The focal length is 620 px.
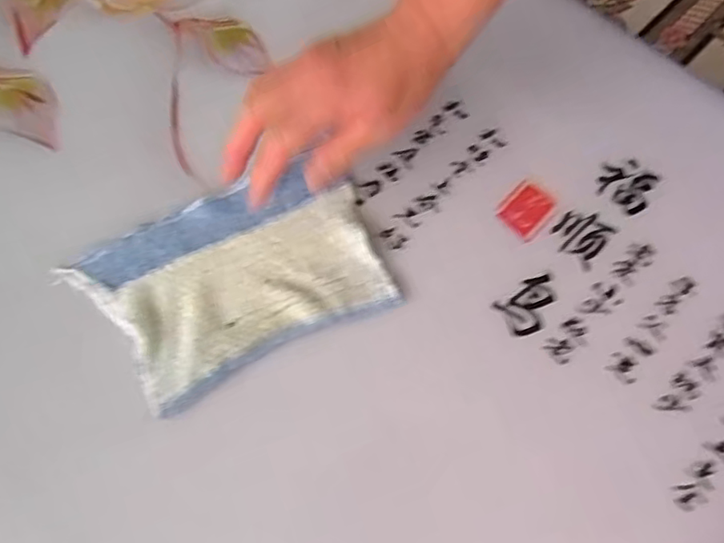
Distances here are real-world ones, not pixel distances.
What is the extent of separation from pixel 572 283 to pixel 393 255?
4.85 inches

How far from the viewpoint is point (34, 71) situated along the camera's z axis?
0.490m

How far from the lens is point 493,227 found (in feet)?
1.445

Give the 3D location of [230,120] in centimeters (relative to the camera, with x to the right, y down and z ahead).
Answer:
(-10.4, -11.9, 49.2)

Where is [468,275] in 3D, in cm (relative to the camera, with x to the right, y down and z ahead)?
(7.3, 0.2, 42.8)

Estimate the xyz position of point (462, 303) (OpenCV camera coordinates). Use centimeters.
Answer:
(6.8, 2.2, 42.2)

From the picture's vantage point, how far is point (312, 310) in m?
0.401

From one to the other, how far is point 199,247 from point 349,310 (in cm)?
11.3

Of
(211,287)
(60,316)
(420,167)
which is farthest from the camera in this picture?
(60,316)

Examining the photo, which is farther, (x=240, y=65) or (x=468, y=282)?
(x=240, y=65)

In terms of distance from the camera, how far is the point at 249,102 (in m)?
0.372

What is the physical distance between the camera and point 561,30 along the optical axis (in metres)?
0.504

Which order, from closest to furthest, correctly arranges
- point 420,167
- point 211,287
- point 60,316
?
point 211,287
point 420,167
point 60,316

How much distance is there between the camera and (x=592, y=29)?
510mm

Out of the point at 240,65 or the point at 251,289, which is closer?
the point at 251,289

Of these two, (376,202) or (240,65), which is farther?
(240,65)

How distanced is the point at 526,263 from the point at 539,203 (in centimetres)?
4.8

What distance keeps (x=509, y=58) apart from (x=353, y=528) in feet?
1.380

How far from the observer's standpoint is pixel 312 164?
14.63 inches

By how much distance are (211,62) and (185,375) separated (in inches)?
10.09

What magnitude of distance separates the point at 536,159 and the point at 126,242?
0.980 ft

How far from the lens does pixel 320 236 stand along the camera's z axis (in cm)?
42.7

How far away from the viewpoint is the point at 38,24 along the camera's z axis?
504mm
